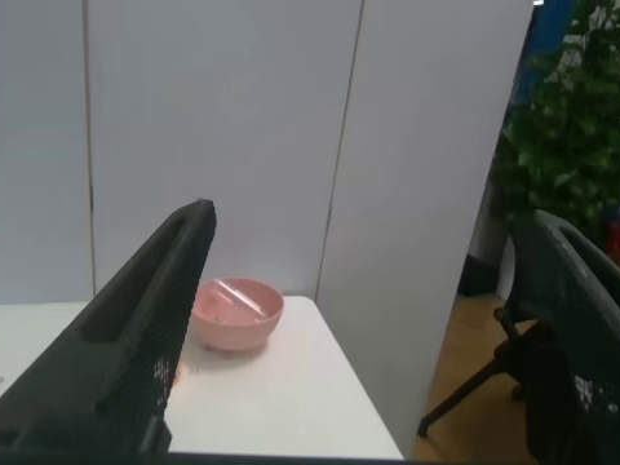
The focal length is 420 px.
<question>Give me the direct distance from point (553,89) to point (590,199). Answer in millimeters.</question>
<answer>The distance is about 700mm.</answer>
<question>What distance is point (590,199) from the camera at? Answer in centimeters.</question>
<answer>Roughly 223.8cm from the viewpoint.</answer>
